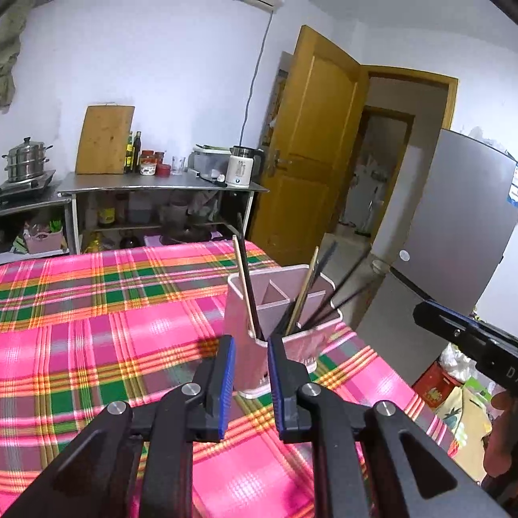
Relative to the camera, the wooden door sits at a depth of 141.5 cm.
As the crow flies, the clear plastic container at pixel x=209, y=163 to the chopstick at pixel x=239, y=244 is 137.9 cm.
